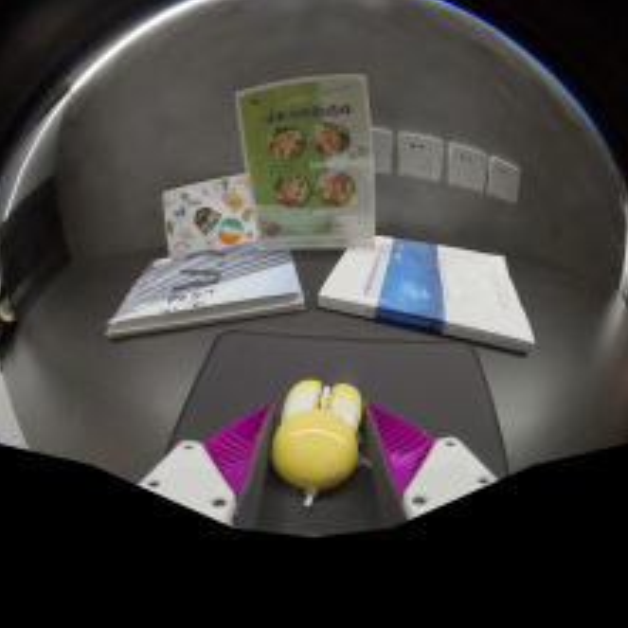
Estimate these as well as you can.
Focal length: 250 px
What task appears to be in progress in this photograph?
A gripper appears to be picking up or setting down a yellow and white computer mouse on a dark mat.
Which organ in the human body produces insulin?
The pancreas.
what depth is the pale printed cover near (206,291) at
Roughly is fine.
34 centimetres
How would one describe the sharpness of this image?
Rather soft and low in resolution.
Which of point (473,180) and the dark grey rectangular mat near (260,373) is at the front, depth-wise?
the dark grey rectangular mat near (260,373)
Where along the depth axis is the grey table near (109,379), counting from the camera? Roughly is fine.
22 centimetres
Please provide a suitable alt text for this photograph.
A wide-angle view of a gripper around a small object on a desk, with books and printed cards behind it.
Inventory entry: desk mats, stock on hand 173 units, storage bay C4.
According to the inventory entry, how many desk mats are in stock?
The entry records 173 units of desk mats in stock.
